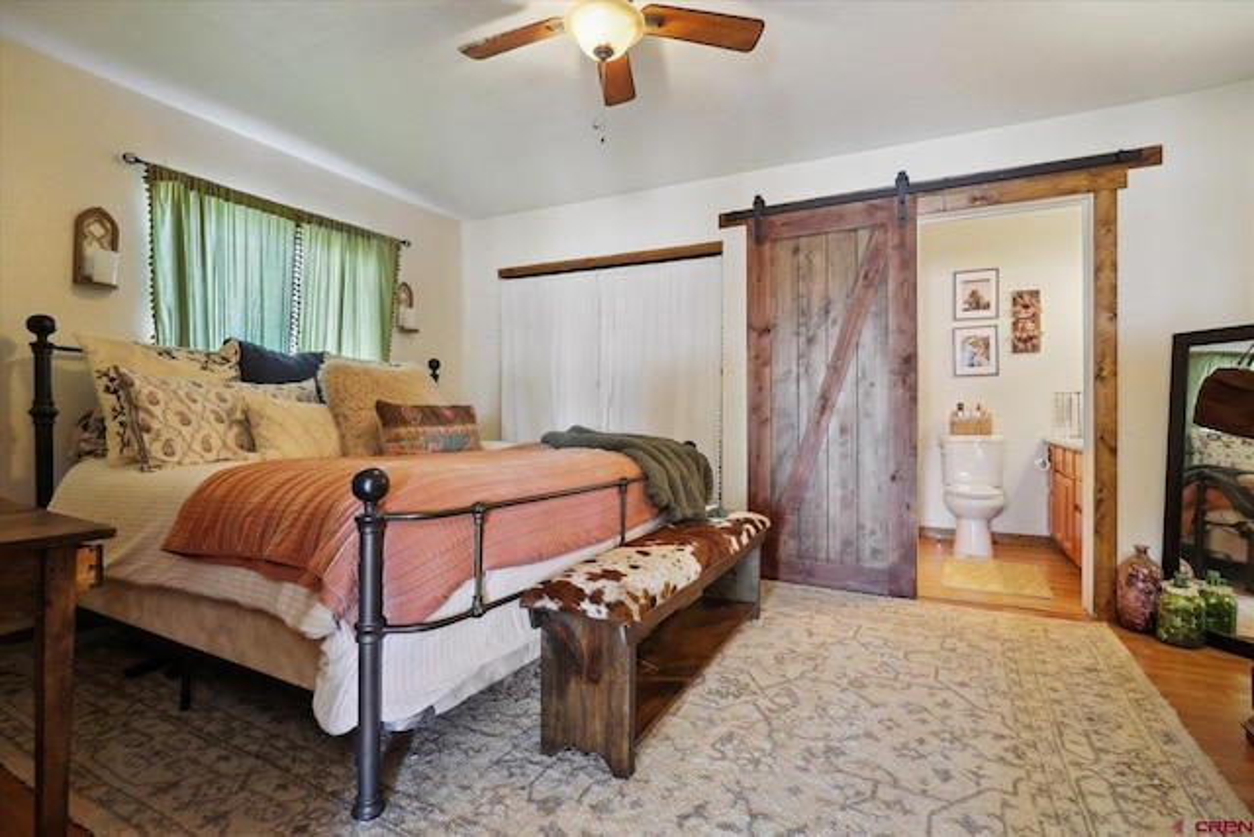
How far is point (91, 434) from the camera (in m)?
2.334
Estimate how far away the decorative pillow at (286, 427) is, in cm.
236.9
